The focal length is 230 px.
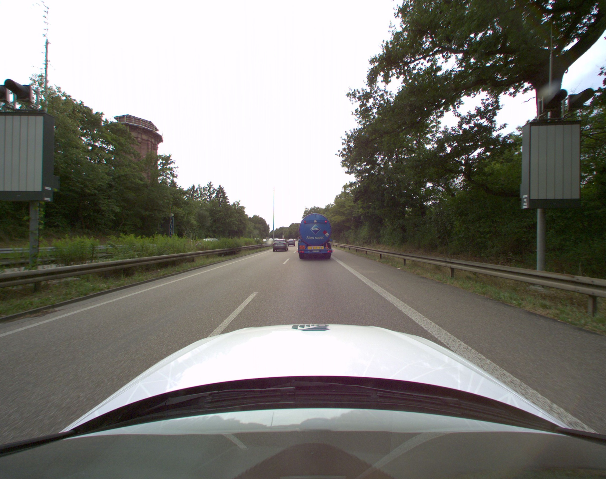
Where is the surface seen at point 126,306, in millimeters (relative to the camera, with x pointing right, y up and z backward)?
(-4222, -1578, -5290)

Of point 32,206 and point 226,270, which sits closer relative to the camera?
point 226,270

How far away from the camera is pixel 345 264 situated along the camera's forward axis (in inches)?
528

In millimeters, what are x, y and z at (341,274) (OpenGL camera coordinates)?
(1421, -1503, -9494)

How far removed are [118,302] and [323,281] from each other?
5.83 meters

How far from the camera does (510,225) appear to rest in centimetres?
947

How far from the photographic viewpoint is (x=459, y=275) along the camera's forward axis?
8.29 m

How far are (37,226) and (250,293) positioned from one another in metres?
28.6

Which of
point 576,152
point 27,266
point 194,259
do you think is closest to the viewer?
point 576,152

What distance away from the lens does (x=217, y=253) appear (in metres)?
16.7

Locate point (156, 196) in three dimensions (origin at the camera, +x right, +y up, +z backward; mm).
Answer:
(-21775, 5906, -32745)

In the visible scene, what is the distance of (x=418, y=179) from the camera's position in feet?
41.8

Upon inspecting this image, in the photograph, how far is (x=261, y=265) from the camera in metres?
13.8

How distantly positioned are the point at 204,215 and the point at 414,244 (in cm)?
4649

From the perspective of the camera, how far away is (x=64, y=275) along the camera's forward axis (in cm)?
622

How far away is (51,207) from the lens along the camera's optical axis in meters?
23.0

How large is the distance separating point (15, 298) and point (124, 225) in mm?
34202

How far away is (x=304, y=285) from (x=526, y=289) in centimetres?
617

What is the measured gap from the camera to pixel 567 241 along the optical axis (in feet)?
23.2

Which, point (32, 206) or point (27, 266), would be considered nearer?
point (27, 266)

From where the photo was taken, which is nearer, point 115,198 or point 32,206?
point 32,206

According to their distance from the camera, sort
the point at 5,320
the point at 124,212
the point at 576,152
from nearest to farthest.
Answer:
the point at 5,320, the point at 576,152, the point at 124,212

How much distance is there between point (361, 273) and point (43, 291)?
401 inches
